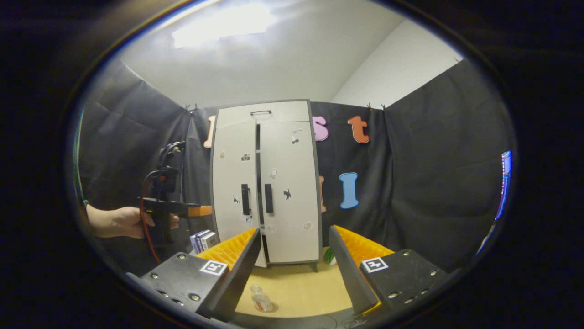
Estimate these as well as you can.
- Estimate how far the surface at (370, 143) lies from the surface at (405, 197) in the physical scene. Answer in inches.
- 23.6 inches.
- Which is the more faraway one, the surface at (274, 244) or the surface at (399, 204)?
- The surface at (399, 204).
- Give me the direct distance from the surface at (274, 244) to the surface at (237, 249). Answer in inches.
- 24.1 inches.
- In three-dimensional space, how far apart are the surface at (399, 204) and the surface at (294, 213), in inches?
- 37.1 inches.
